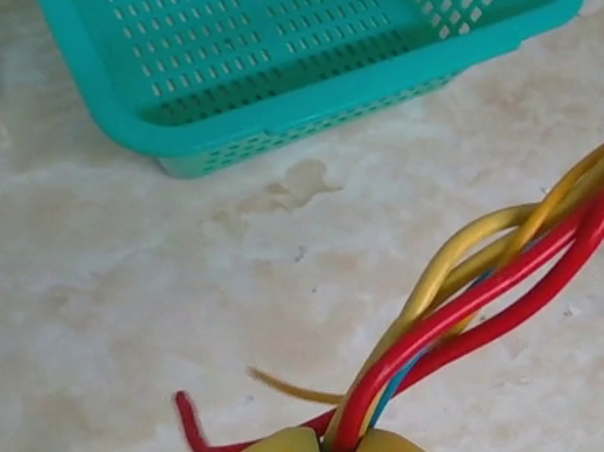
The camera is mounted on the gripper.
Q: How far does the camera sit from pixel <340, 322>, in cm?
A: roughly 35.2 cm
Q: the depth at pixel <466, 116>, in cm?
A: roughly 42.1 cm
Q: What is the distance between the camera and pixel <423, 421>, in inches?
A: roughly 13.3 in
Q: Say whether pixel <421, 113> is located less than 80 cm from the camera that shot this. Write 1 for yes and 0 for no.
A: 1
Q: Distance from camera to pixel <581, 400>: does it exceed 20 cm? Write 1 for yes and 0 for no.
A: 1
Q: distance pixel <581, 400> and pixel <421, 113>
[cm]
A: roughly 19.7 cm
